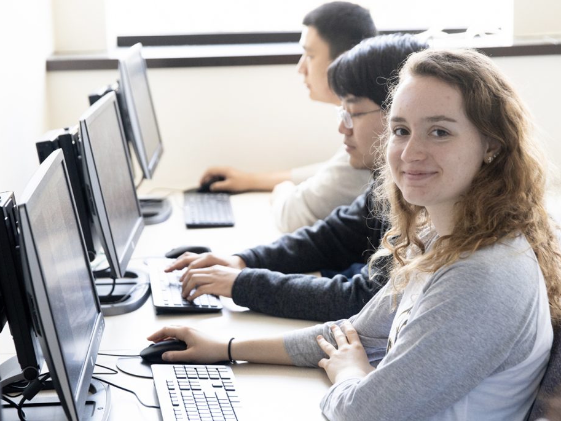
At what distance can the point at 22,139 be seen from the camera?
2.47m

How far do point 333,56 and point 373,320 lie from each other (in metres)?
1.40

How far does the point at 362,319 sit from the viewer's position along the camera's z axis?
59.8 inches

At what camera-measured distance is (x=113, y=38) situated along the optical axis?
325 centimetres

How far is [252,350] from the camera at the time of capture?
5.02 feet

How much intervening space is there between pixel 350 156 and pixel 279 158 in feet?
3.13

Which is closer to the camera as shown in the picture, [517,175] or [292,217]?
[517,175]

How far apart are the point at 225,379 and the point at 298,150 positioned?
176 cm

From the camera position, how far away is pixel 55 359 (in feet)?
3.63

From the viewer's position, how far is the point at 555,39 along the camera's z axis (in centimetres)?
314

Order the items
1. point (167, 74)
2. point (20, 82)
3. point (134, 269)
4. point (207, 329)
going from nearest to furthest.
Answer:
point (207, 329) < point (134, 269) < point (20, 82) < point (167, 74)

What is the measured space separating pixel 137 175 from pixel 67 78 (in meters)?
0.44

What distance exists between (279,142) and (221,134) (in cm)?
23

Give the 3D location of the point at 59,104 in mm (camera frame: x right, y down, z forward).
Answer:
(-825, -398, 3004)

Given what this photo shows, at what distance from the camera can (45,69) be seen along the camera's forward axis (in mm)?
2943

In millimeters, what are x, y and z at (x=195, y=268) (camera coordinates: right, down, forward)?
(-203, 139, 1911)

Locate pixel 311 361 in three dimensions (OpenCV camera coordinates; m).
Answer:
(0.06, 0.28, 1.52)

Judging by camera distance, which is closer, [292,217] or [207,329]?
[207,329]

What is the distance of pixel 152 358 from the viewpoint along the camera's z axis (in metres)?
1.54

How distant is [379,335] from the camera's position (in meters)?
1.49

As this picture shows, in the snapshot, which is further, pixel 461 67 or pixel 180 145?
pixel 180 145

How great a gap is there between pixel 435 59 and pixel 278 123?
181cm

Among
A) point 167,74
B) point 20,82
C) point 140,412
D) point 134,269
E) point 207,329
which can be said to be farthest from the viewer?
point 167,74
